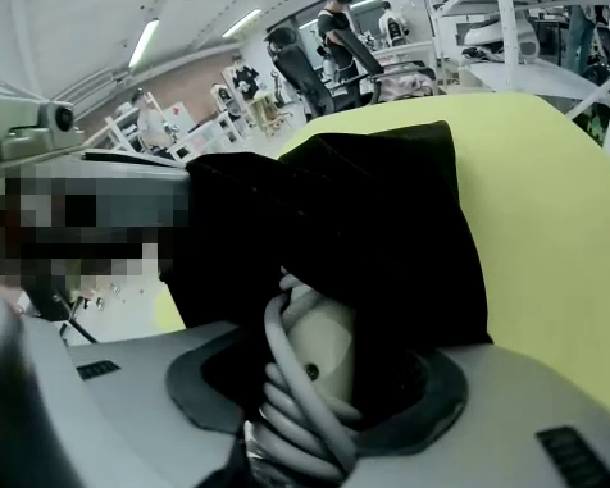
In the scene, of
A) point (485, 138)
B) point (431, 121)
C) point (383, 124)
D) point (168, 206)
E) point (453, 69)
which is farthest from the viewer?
point (453, 69)

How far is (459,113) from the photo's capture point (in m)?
0.25

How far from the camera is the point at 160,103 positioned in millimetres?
3108

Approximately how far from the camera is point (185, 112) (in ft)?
11.65

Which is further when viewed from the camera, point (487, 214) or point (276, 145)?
point (276, 145)

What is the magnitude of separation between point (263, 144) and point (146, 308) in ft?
9.69

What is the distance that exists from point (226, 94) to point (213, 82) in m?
0.89

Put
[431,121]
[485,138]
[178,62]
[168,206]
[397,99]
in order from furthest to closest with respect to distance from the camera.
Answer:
[178,62] → [397,99] → [431,121] → [485,138] → [168,206]

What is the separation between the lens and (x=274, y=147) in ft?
8.99

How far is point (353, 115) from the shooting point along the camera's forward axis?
1.354 feet

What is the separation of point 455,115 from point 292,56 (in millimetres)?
1276

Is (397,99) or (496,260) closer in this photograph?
(496,260)

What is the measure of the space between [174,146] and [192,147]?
14.60 inches

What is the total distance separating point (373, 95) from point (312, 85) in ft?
1.64

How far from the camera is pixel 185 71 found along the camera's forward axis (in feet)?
10.80

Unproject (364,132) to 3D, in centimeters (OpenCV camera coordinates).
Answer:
(11.7, -22.0, 33.4)

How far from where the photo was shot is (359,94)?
1183mm

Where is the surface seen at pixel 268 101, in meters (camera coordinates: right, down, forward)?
(-0.643, -2.320, 2.676)

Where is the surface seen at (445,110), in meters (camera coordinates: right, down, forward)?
(0.275, -0.255, 0.269)

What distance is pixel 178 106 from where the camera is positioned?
3.40 metres

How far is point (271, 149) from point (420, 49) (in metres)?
2.36

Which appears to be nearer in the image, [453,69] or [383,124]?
[383,124]

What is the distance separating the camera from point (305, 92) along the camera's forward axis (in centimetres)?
122.6
